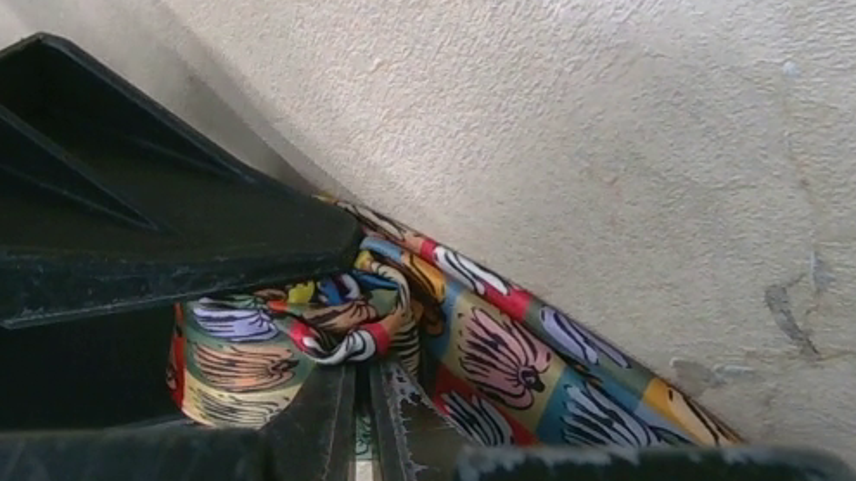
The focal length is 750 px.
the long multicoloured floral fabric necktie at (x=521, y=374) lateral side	right
